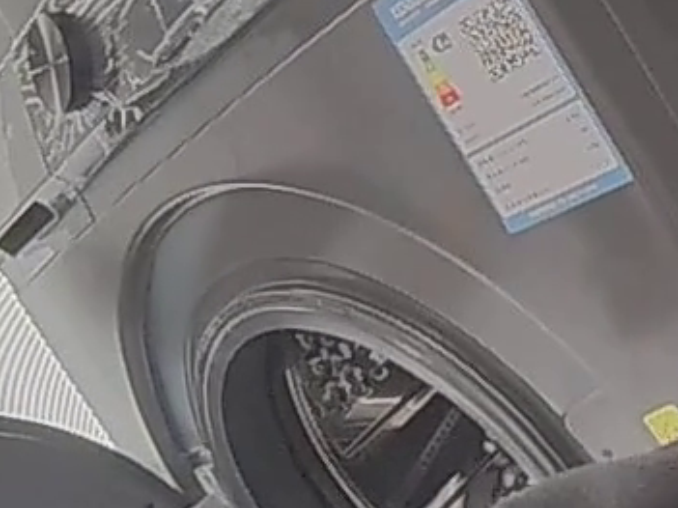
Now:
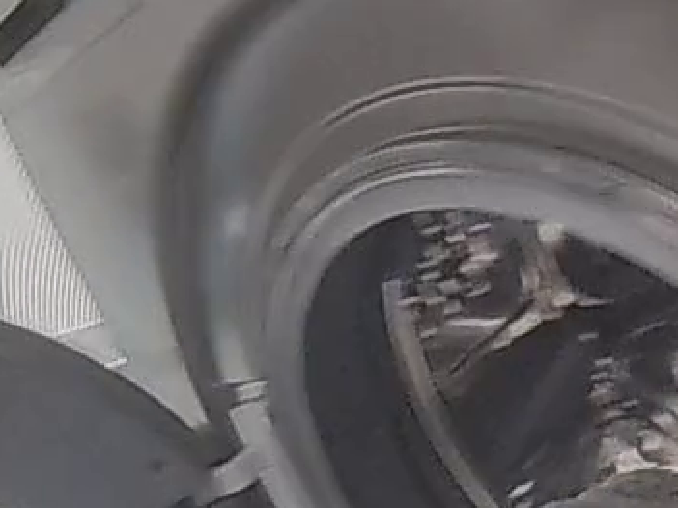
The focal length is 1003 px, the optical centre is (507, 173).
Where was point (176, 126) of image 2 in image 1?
[129, 291]
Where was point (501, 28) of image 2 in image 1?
[281, 231]
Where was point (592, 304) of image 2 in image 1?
hidden
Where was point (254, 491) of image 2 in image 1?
out of view
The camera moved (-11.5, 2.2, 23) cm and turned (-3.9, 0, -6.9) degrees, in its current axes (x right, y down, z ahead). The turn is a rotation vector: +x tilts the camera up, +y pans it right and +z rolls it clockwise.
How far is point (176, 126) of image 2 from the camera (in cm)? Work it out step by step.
Same point in image 1: (129, 291)
Lens distortion: too large to triangulate
Estimated depth ≈ 40.1 cm
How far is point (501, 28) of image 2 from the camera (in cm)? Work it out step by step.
Same point in image 1: (281, 231)
Lens distortion: small
Corrected for the turn = (281, 231) rotated by (3.9, 0, 6.9) degrees = (280, 135)
Shift in x = 280 − 501 = -221 px
Pixels from centre = 280 − 507 = -227 px
Depth = (focal length × move right − pixels from centre × move ahead) ÷ shift = (1003 × (-11.5) − (-227) × 23) ÷ (-221) = (-11534.5 − (-5221)) ÷ (-221) = -6313.5 ÷ (-221) = 28.6 cm
